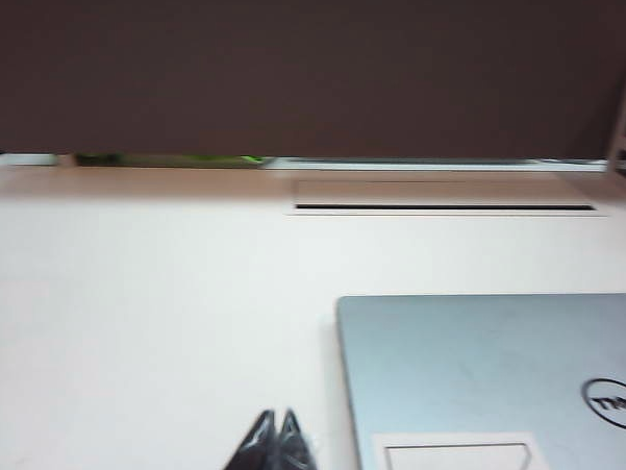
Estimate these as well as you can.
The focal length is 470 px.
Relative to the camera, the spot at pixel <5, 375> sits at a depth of 32.5 centimeters.
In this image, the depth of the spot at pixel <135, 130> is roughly 65.3 centimeters.
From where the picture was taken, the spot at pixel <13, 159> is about 70.3 centimeters away.
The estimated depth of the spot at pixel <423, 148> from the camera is 66.8 centimeters.
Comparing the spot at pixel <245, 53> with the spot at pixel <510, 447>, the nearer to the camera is the spot at pixel <510, 447>.
